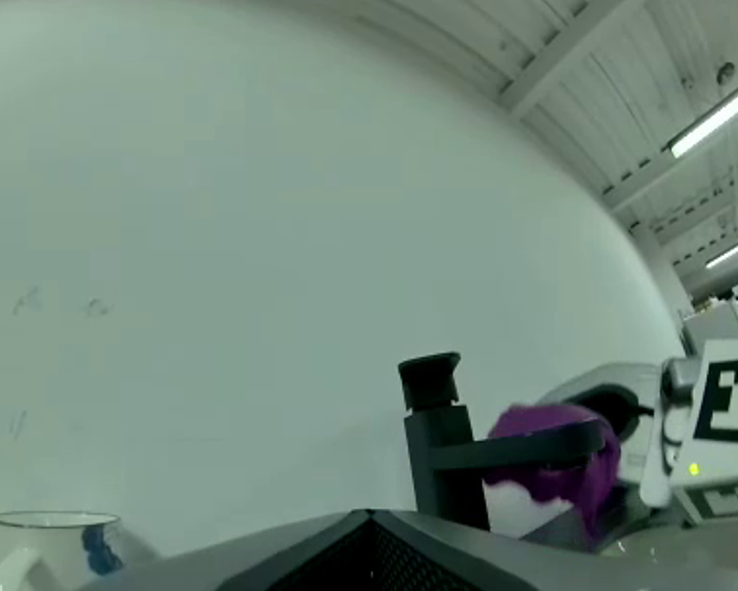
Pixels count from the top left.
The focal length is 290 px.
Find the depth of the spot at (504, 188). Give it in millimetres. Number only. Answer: 799
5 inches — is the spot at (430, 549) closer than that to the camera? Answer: yes
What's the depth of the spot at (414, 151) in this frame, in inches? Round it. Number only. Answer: 24
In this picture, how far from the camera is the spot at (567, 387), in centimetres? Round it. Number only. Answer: 21
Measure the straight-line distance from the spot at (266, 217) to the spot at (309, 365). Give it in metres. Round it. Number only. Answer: 0.17
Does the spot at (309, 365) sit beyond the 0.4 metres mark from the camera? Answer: no
